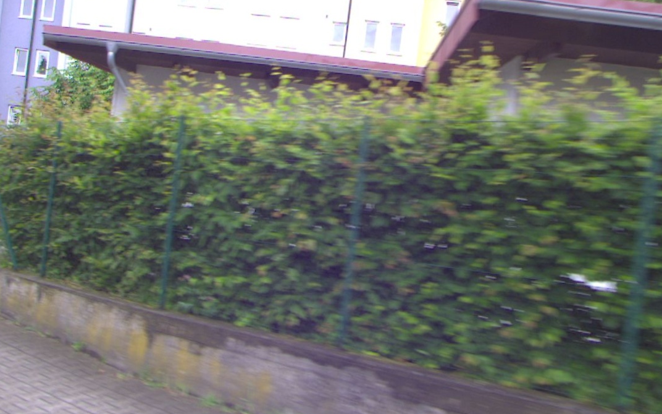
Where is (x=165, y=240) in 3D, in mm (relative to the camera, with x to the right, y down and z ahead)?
(-1482, 287, 5404)

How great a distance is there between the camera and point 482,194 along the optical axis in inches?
162

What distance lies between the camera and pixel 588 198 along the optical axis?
3.79 m

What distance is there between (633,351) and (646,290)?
327mm

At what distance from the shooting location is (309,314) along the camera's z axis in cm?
472

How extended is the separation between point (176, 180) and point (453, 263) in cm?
243

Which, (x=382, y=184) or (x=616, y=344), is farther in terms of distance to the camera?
(x=382, y=184)

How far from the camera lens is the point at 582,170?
11.8 ft

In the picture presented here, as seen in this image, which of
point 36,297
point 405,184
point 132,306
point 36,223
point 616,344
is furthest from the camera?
point 36,223

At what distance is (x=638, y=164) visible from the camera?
3.71 meters

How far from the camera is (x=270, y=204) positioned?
4.78 m

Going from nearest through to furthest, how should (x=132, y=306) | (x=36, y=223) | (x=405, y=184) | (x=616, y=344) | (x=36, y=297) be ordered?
(x=616, y=344), (x=405, y=184), (x=132, y=306), (x=36, y=297), (x=36, y=223)

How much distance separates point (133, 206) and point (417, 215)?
2958 mm

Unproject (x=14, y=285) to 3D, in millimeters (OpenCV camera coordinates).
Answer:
(-3318, 798, 6269)

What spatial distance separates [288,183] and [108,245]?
2.42 meters

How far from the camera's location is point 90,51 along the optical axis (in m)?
10.0

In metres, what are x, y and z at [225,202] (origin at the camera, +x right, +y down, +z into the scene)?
(-0.88, -0.03, 5.00)

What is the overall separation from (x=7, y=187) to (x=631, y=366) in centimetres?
649

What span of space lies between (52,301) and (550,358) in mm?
4524

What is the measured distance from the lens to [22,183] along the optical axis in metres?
6.89

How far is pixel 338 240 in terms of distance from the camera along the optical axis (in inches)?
179

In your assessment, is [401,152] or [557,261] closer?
[557,261]

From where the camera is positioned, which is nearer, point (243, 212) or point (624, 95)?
point (624, 95)
